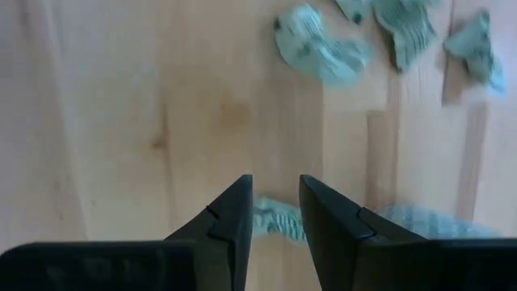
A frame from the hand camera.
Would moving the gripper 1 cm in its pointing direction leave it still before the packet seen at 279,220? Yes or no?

yes

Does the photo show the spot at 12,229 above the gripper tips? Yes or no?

no

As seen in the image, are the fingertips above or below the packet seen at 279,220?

above

